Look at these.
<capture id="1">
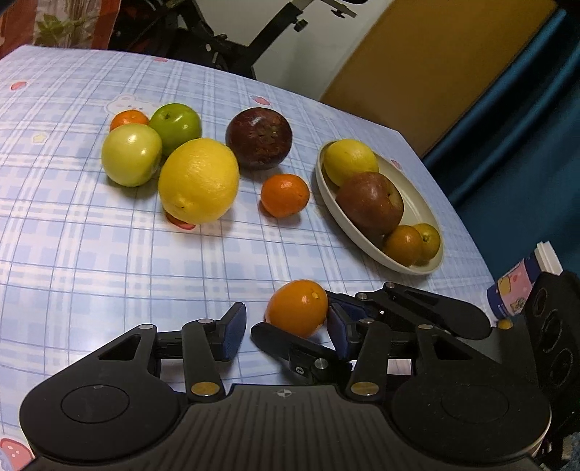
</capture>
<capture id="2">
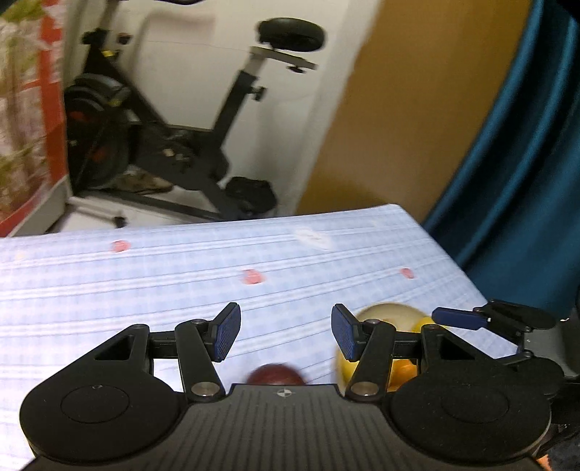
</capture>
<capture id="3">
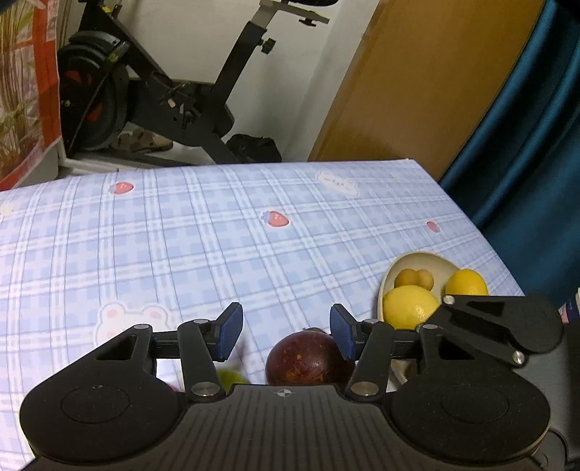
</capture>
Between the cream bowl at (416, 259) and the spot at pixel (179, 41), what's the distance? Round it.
Roughly 44 inches
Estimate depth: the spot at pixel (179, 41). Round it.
Roughly 31 inches
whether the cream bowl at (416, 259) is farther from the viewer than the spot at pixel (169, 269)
Yes
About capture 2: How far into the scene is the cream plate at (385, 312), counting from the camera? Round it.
Roughly 12 inches
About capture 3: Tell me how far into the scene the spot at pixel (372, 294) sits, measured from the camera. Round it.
Roughly 10 inches
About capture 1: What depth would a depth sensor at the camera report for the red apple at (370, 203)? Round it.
Roughly 9 inches
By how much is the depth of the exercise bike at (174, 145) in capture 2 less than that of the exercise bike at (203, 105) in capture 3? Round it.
5 inches
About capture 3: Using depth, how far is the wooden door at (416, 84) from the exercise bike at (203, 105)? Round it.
Roughly 25 inches
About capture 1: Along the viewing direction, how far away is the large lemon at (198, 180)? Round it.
Roughly 6 inches
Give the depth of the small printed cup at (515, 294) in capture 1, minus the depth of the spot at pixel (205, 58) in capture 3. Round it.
-22 inches
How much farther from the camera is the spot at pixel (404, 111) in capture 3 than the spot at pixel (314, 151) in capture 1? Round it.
5 inches
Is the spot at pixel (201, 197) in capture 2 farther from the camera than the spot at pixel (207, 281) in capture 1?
Yes
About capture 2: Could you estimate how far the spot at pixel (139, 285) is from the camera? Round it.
Roughly 11 inches
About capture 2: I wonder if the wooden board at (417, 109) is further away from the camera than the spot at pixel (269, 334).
Yes
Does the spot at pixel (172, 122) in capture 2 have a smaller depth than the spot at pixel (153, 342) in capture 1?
No
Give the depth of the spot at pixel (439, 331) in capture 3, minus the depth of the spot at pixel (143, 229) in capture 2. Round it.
-10 inches
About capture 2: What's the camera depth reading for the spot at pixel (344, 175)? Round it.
Roughly 22 inches
